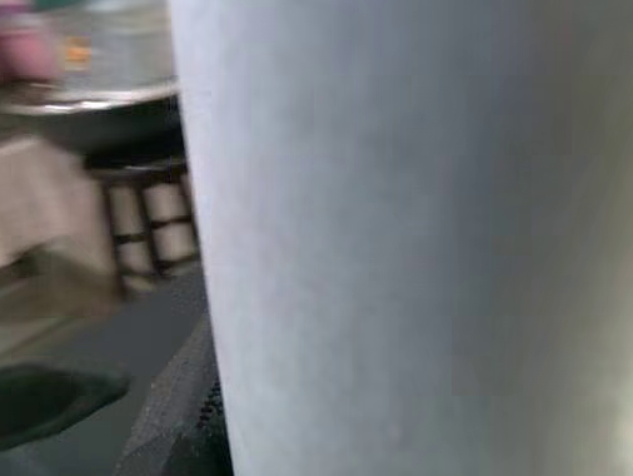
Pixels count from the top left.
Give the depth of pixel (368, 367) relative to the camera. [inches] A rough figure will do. 2
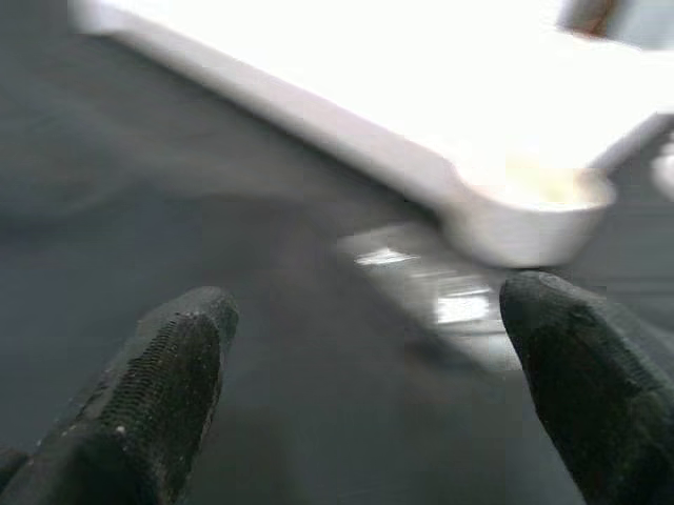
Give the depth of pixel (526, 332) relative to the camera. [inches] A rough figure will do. 3
